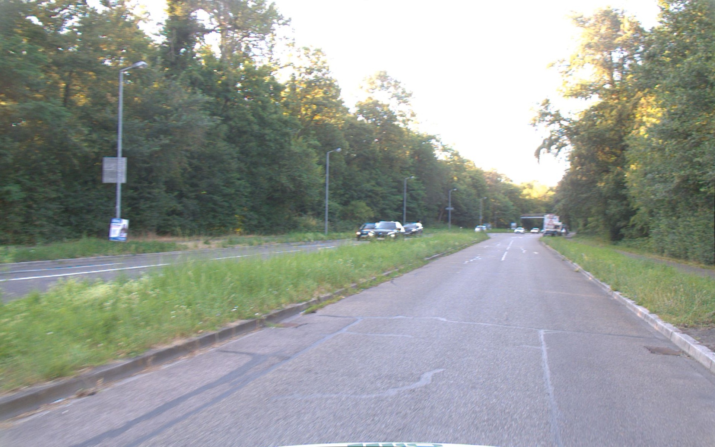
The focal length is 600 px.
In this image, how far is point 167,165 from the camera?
31585 millimetres

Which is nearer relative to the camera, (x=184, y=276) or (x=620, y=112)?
(x=184, y=276)

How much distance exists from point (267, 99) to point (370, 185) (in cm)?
3175

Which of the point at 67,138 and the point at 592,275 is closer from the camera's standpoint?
the point at 592,275

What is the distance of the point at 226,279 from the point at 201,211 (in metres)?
30.4

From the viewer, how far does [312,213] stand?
2661 inches

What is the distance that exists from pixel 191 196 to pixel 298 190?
39.9ft

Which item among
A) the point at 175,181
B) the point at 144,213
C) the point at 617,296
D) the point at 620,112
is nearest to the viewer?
the point at 617,296

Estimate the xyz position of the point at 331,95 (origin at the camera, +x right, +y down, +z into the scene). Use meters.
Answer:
(-3.44, -12.97, 65.66)

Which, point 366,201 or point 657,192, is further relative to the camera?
point 366,201

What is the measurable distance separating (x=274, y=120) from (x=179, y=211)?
12684 mm

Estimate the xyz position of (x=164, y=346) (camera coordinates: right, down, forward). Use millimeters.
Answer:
(-2244, 1366, 6779)

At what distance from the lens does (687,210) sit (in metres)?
27.3

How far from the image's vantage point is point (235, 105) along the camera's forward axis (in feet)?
145

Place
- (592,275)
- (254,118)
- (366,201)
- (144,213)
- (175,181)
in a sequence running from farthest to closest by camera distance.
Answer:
(366,201) → (254,118) → (175,181) → (144,213) → (592,275)

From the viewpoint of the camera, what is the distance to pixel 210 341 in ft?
24.9

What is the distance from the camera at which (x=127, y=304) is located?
6.95 meters

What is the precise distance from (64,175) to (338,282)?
19449 mm

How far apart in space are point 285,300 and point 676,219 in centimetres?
2507

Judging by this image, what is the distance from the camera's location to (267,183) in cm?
4649

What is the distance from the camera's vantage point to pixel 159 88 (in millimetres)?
28956

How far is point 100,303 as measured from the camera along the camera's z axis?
716 centimetres

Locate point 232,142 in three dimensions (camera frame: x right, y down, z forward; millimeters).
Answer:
(-9693, -5449, 44521)
